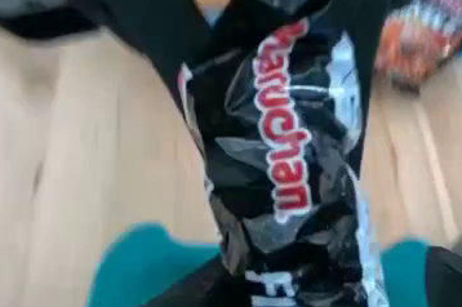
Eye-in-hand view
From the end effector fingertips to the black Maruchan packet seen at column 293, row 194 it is 3.3 centimeters.
